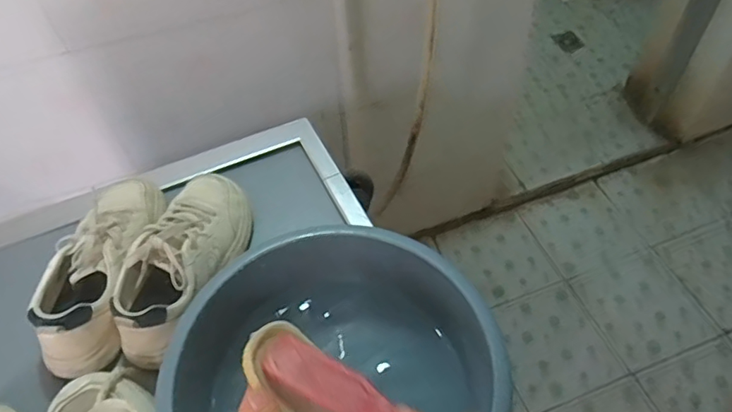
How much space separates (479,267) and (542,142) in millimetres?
558

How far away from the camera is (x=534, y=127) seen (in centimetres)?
191.7

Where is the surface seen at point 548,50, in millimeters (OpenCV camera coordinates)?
(784, -666, 2273)

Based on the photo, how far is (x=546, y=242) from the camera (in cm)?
165.9

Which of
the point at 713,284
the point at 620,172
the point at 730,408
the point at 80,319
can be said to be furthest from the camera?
the point at 620,172

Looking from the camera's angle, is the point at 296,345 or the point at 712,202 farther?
the point at 712,202

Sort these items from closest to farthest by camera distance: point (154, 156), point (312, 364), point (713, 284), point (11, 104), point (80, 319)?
point (312, 364) < point (80, 319) < point (11, 104) < point (154, 156) < point (713, 284)

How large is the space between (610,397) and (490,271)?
46.2 cm

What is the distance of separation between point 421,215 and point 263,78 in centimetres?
76.7

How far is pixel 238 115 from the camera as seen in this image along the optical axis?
3.689 feet

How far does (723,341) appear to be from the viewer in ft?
4.692

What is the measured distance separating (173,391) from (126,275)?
0.609 ft

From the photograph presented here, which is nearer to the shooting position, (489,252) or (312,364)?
(312,364)

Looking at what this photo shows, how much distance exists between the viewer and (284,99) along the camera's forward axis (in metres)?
1.122

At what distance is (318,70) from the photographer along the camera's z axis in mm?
1083

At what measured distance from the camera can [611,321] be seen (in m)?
1.474

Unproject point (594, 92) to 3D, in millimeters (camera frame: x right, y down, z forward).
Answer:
(890, -440, 2066)

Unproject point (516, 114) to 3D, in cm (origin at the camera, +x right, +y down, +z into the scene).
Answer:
(54.4, -33.0, 192.2)

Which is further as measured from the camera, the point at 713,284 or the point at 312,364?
the point at 713,284

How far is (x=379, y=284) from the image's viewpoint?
0.574 metres

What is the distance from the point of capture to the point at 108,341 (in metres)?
0.564

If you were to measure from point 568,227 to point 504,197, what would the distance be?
0.717 feet

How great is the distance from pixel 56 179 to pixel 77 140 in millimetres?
87
